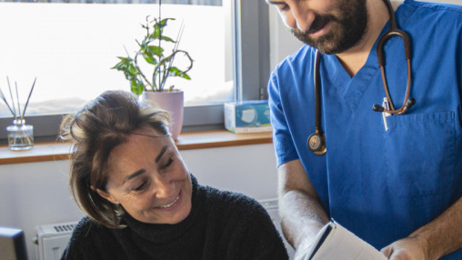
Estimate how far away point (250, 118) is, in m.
2.672
